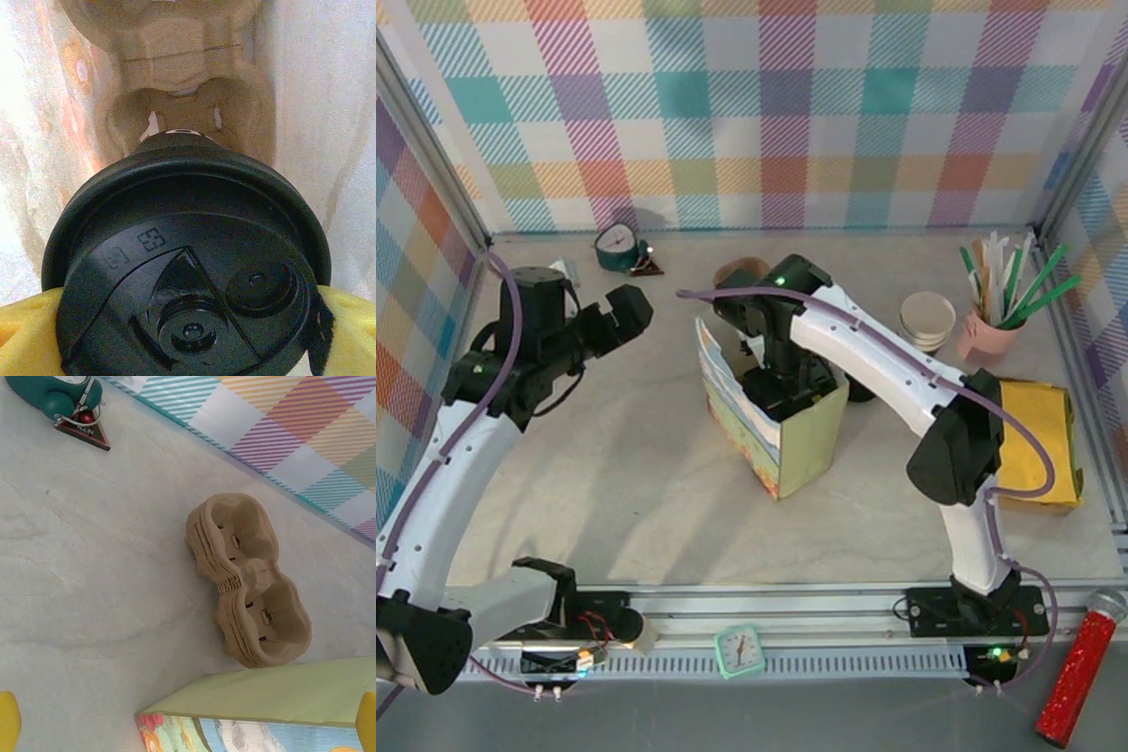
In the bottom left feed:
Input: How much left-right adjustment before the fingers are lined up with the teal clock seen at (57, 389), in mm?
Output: Left 141mm
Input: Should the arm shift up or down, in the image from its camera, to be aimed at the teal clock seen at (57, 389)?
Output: Up
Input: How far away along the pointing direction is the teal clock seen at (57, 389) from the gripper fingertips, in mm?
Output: 357mm
